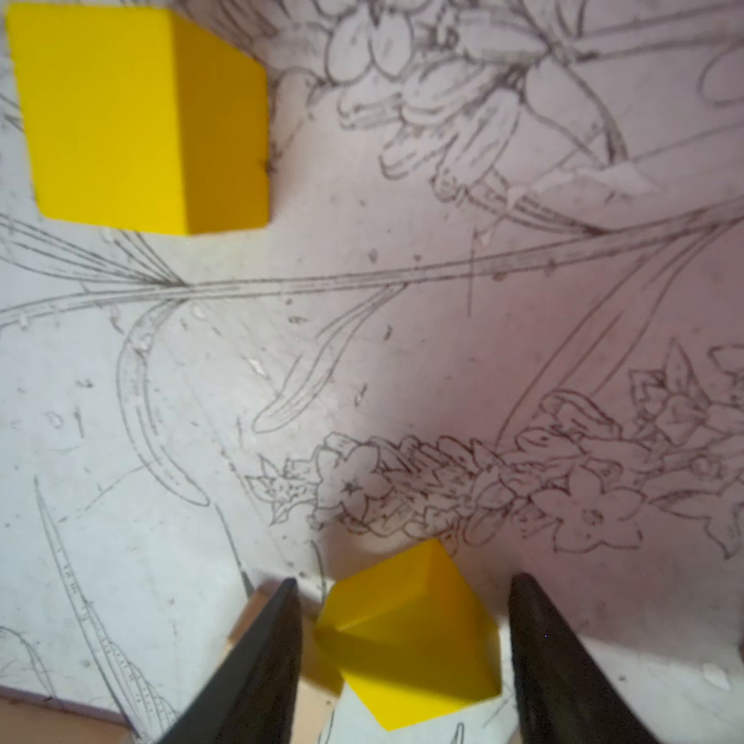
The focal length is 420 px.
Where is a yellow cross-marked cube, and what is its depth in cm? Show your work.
Position in the image: (404, 626)
Edges: (342, 673), (483, 607)
Apparent span = √((483 − 342)² + (673 − 607)²) = 156 px
True span ≈ 3.5 cm
Depth = focal length × true span ÷ apparent span = 420 × 3.5 ÷ 156 = 9.4 cm
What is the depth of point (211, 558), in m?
0.111
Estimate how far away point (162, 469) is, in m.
0.104
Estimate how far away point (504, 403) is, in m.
0.084
